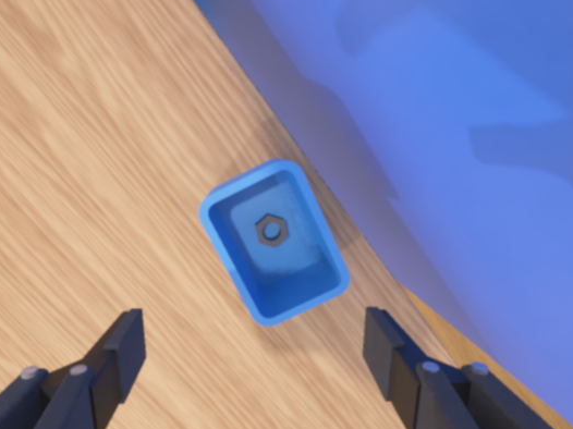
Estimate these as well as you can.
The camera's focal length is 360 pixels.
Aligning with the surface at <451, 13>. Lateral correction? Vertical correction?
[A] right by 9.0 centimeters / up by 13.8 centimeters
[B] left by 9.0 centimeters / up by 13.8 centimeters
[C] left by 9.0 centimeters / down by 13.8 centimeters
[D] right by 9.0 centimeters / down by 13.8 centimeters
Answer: [A]
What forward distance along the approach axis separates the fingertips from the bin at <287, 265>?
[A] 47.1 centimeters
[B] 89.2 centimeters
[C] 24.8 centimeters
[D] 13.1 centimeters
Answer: [C]
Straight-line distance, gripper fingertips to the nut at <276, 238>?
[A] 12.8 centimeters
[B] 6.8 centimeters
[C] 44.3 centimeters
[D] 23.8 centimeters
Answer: [D]
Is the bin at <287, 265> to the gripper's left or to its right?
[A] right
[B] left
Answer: [A]
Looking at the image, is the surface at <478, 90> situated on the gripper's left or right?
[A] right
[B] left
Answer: [A]
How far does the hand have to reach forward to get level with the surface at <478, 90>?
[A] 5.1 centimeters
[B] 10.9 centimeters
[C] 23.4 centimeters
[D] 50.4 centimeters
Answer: [A]
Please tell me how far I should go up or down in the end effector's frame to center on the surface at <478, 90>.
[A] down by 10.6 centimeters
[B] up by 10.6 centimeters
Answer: [B]
